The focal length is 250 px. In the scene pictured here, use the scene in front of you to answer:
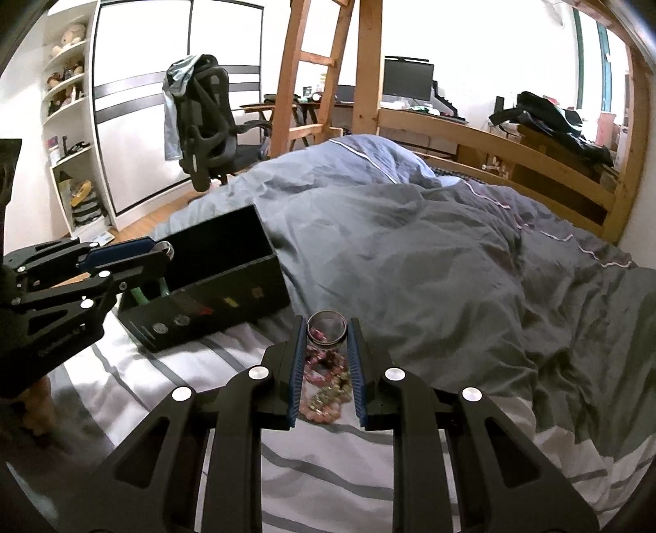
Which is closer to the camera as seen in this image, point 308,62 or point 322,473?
point 322,473

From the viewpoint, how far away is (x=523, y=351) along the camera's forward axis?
16.1 cm

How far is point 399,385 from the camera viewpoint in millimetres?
73

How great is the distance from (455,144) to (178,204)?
220.1 cm

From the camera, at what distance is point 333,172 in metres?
0.515

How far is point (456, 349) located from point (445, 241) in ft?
0.457

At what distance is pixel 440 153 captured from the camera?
5.515 feet

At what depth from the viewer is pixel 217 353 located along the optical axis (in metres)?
0.210

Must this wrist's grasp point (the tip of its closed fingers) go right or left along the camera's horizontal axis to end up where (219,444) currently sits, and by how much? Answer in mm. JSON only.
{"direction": "left", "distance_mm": 29}

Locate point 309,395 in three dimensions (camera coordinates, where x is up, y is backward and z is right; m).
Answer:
(-0.118, -0.211, -0.017)

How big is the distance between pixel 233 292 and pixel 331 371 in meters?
0.119

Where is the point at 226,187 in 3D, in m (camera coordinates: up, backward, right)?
(0.146, -0.430, -0.188)

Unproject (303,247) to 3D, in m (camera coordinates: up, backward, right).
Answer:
(0.023, -0.306, -0.030)

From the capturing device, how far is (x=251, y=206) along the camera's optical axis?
29.4 centimetres

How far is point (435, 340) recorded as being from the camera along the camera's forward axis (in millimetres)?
209

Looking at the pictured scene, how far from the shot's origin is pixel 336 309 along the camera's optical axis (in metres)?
0.266

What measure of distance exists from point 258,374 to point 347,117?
7.108 feet

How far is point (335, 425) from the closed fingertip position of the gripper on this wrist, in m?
0.113

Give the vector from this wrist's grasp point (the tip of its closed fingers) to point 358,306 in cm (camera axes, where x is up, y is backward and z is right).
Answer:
(-0.6, -13.2, 3.0)

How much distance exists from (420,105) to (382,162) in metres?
1.435

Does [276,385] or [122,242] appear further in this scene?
[122,242]

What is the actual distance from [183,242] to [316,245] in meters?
0.168

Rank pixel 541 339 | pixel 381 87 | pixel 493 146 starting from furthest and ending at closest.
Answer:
pixel 381 87 → pixel 493 146 → pixel 541 339

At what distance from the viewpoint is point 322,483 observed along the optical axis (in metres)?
0.123

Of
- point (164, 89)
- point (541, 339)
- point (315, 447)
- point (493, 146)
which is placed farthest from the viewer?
point (164, 89)

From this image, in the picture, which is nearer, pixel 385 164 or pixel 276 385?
pixel 276 385

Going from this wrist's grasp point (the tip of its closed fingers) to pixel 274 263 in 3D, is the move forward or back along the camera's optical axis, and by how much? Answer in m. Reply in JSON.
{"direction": "forward", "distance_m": 0.089}
